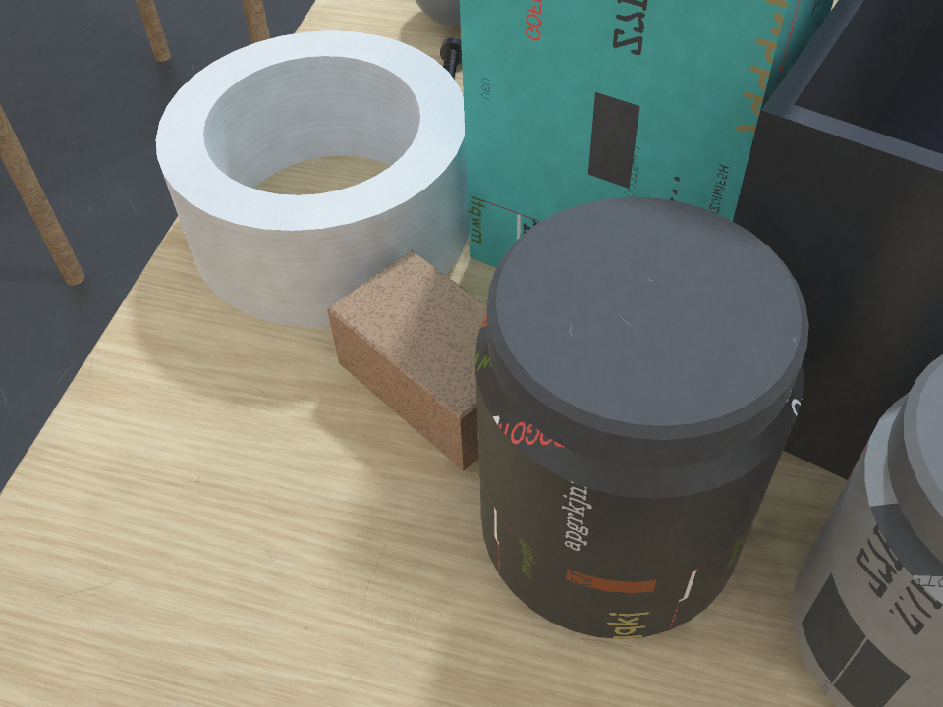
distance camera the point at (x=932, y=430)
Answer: 0.202 m
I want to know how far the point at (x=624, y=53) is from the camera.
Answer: 0.268 m
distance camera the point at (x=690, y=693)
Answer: 0.266 m
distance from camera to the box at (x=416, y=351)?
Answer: 0.303 m
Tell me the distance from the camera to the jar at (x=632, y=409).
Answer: 0.199 m
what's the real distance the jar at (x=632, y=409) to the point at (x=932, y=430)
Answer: 0.062 m
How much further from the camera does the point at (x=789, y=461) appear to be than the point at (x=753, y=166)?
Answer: 0.068 m
